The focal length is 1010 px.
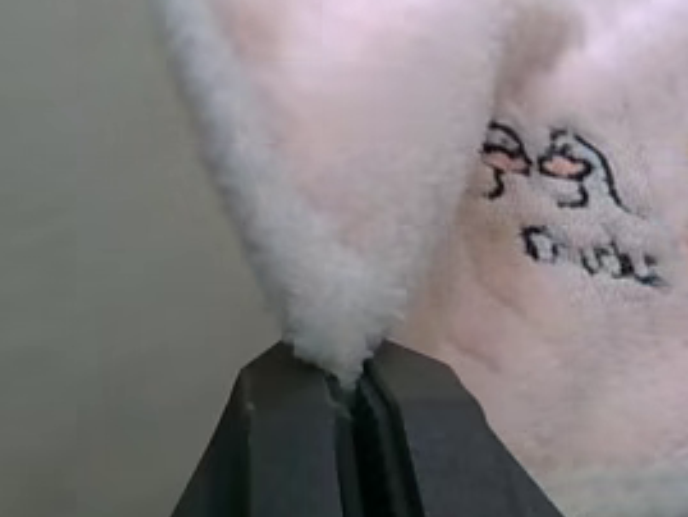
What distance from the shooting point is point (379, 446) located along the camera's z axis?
76 millimetres

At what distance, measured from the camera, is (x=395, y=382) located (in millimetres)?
82

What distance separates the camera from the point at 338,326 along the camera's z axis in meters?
0.087

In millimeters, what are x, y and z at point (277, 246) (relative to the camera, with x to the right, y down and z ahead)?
(-6, -1, 93)

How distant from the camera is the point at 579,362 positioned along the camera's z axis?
0.126 m

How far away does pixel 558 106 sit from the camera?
0.142 metres

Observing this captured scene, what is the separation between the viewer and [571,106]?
0.143m

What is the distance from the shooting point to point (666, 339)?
0.135m

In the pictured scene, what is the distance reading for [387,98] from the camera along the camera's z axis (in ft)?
0.389

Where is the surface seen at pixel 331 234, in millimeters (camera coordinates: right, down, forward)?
(-1, -2, 96)

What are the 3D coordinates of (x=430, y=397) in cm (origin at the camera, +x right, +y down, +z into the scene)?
(0.7, 1.1, 8.0)

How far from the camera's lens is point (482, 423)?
0.258 feet
